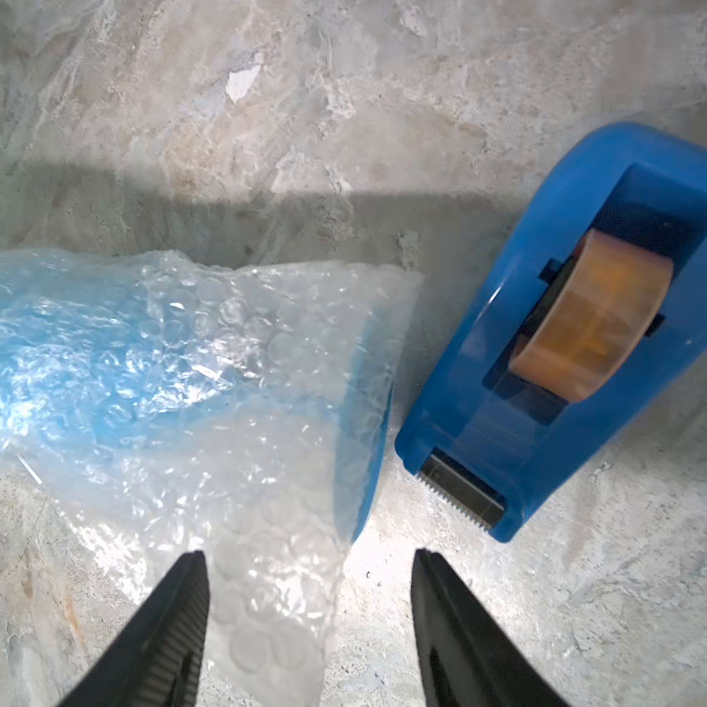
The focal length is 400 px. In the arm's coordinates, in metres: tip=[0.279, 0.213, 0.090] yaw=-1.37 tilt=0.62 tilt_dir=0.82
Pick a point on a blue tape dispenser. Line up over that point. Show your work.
Blue tape dispenser: pixel (601, 324)
Spot straight below the gripper: (373, 485)
Gap right in the image ≈ 0.068 m
Gap up in the image ≈ 0.057 m
Image right, in the arm's axes = (cos(yaw), sin(yaw)) = (cos(-1.37), sin(-1.37)) = (0.199, -0.980)
Image up, in the arm's axes = (-sin(yaw), cos(yaw)) = (0.980, 0.199)
Move = gap right × image right + gap up × image up = 0.068 × (0.199, -0.980) + 0.057 × (0.980, 0.199) = (0.069, -0.055) m
Goal = tip + move = (0.279, 0.213) + (0.069, -0.055) = (0.348, 0.158) m
Length of the move = √(0.069² + (-0.055)²) = 0.088 m
Already lined up (within 0.02 m)? 0.088 ≥ 0.02, so no
